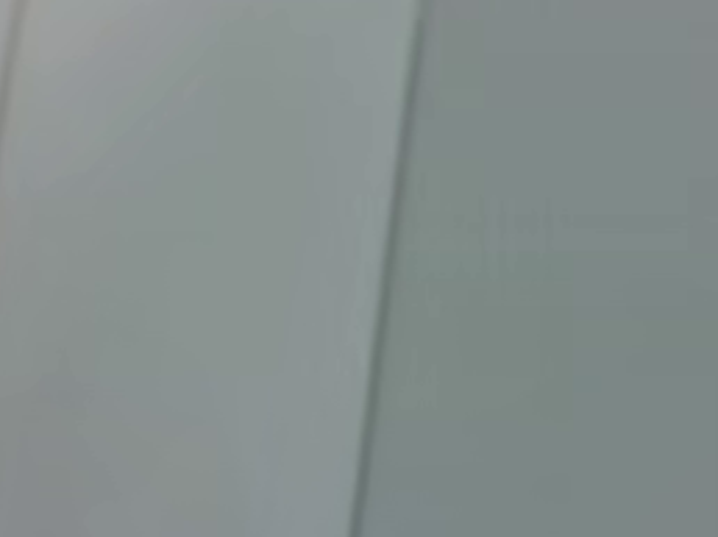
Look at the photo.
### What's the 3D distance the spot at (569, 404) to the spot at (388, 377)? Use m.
0.110

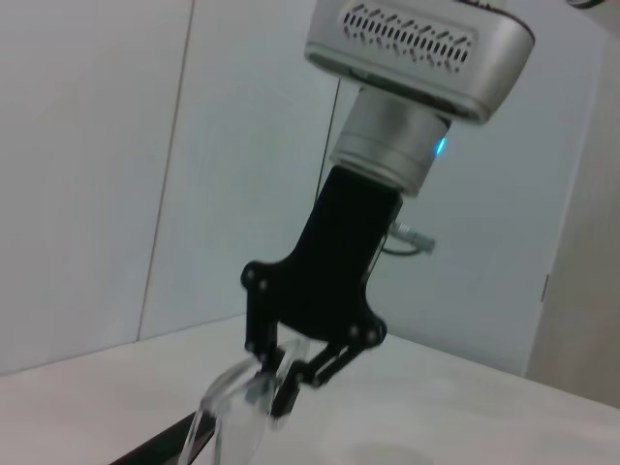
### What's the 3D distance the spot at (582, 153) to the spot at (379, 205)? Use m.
0.714

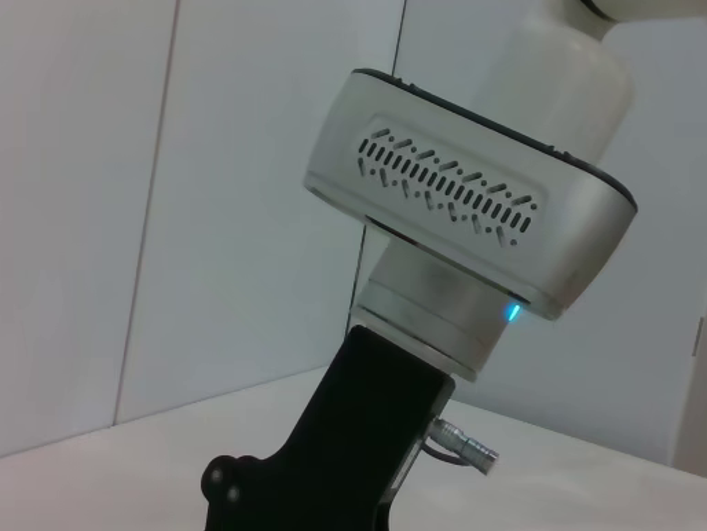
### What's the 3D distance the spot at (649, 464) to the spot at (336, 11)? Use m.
0.558

